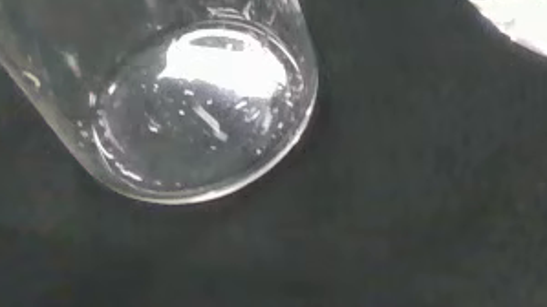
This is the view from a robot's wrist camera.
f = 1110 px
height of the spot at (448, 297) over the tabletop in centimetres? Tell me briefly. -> Its height is 0.0 cm.
